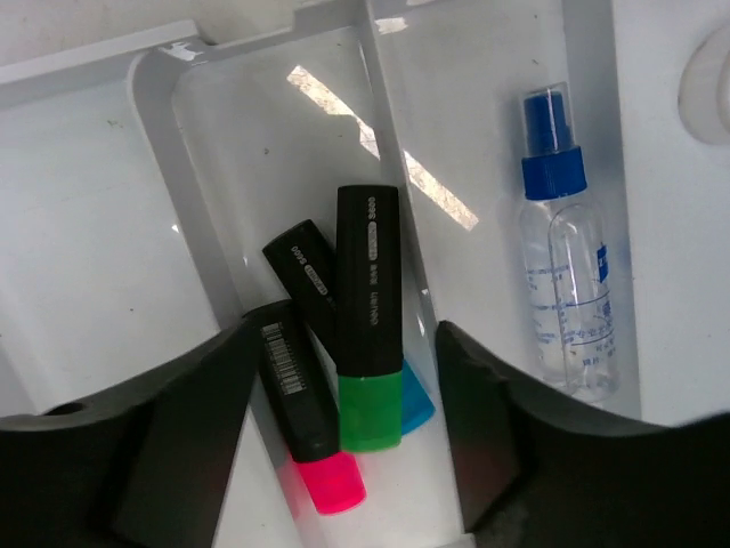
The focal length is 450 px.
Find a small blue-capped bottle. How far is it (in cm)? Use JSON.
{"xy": [564, 246], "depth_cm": 17.5}
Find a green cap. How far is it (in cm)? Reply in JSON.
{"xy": [371, 400], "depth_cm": 17.7}
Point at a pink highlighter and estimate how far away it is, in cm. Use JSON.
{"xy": [294, 383], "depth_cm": 19.1}
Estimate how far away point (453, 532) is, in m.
0.243
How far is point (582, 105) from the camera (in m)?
0.174
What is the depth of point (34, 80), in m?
0.136
